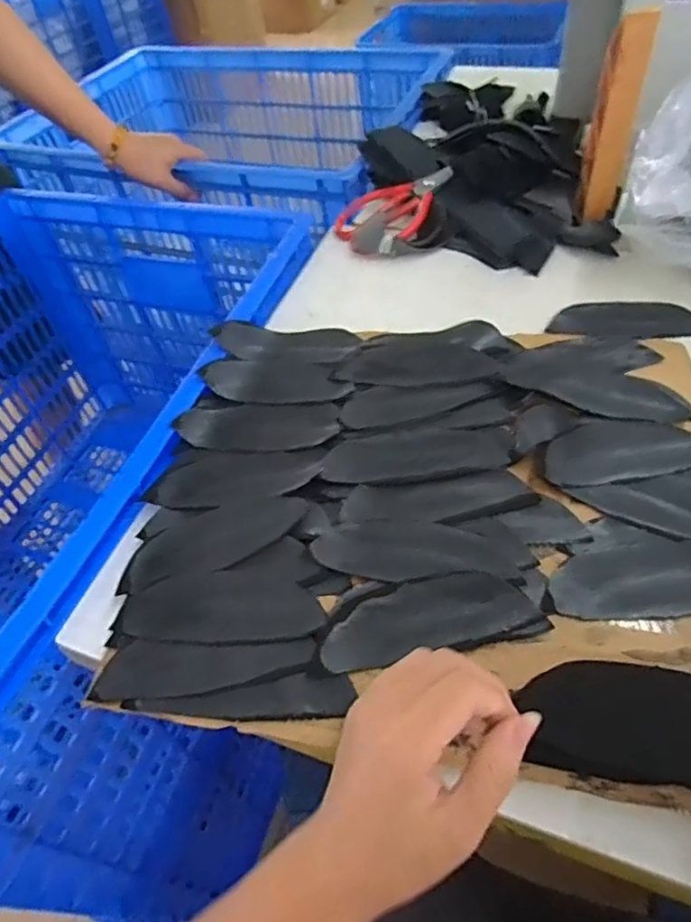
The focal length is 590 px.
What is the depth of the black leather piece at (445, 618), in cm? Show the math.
Opposite edges: (319, 653), (535, 603)
Physical size ≈ 13.8 cm
Size in pixels = √((535 - 319)² + (653 - 603)²) = 222 px
Depth = focal length · physical size / size in pixels = 590 · 13.8 / 222 = 36.7 cm
